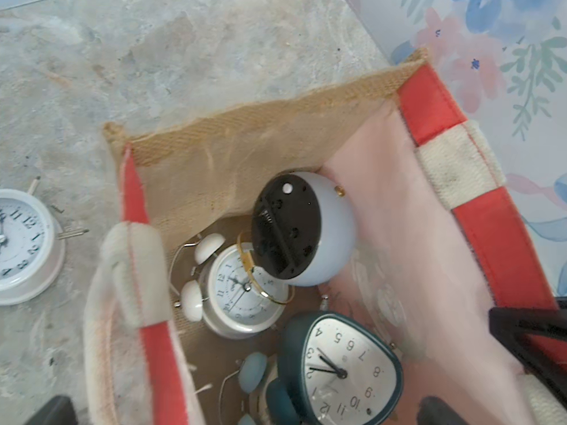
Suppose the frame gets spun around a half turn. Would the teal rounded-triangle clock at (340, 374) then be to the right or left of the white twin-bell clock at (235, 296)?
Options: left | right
left
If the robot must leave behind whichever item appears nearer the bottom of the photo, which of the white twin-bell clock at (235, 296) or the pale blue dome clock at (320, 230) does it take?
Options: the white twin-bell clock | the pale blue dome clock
the pale blue dome clock
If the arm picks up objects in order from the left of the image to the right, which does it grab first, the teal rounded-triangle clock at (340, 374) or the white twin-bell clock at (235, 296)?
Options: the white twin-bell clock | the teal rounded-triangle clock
the white twin-bell clock
